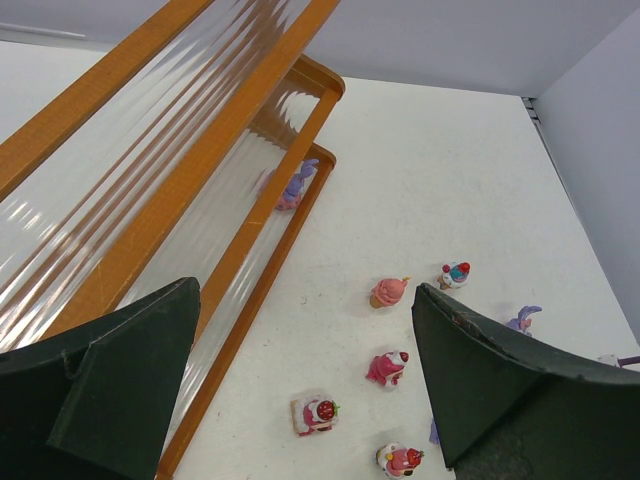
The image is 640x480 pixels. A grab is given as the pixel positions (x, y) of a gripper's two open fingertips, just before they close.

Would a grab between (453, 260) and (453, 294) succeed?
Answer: Yes

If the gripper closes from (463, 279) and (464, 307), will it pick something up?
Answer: No

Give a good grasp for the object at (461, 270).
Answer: [[452, 263], [452, 291]]

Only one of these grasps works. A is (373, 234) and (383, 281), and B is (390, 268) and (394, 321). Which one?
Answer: B

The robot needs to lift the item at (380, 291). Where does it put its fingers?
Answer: [[375, 275], [398, 310]]

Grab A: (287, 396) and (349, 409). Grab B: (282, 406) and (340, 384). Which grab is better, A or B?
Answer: A

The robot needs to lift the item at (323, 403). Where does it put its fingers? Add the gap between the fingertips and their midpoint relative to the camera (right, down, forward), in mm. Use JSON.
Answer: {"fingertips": [[314, 389], [318, 438]], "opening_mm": 53, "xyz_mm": [-2, 199, 460]}

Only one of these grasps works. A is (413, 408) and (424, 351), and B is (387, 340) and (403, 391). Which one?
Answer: B

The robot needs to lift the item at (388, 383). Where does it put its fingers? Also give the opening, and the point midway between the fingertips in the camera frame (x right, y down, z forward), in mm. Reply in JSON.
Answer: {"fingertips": [[380, 339], [397, 395]], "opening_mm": 74, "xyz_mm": [94, 162, 517]}

